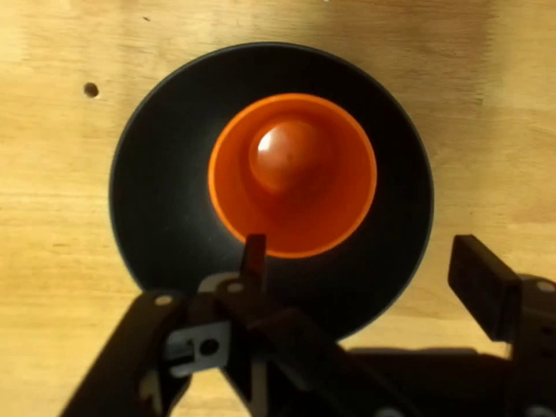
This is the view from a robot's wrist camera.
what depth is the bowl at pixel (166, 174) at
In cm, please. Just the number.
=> 25.8
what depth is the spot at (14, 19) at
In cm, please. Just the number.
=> 26.6
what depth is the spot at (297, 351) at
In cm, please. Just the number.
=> 8.6
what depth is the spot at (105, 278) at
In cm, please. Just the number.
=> 31.1
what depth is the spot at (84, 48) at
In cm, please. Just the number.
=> 26.9
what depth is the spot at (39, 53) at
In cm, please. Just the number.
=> 27.1
